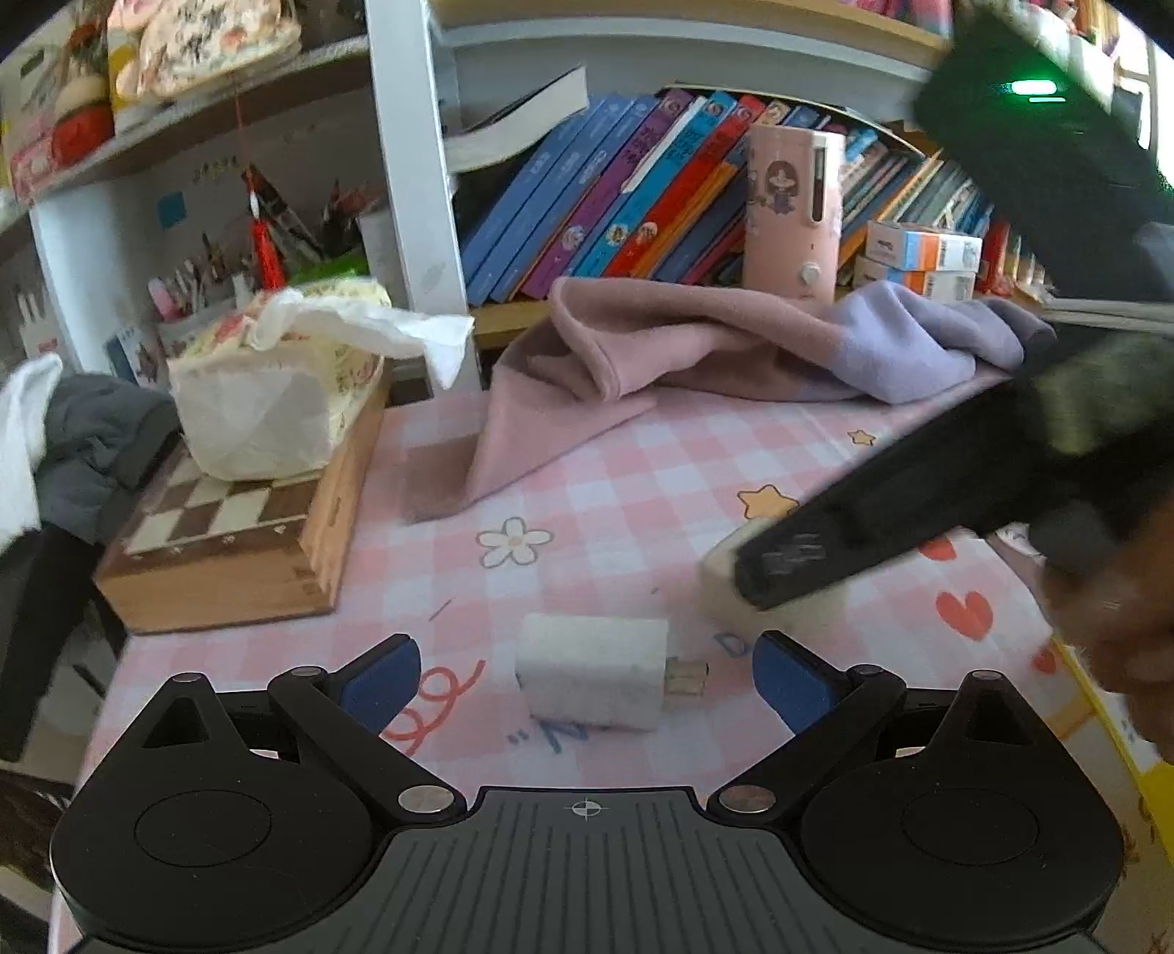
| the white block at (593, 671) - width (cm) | 5 |
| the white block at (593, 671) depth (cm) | 18 |
